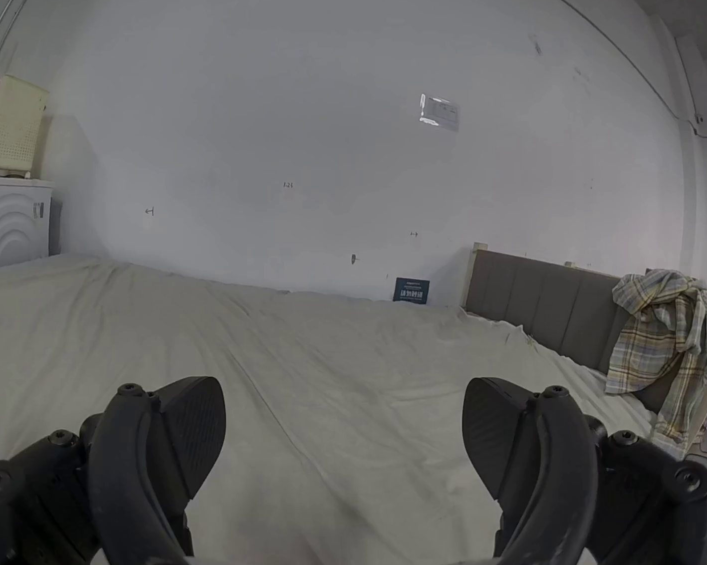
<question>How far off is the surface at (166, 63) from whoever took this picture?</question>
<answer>88.6 centimeters</answer>
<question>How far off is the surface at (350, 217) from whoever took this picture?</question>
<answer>124.1 centimeters</answer>
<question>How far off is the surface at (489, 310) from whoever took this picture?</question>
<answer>111.5 centimeters</answer>
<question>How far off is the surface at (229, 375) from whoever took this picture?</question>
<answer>49.5 centimeters</answer>
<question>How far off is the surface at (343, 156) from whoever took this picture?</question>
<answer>117.5 centimeters</answer>
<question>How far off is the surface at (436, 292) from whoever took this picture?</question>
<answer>139.9 centimeters</answer>
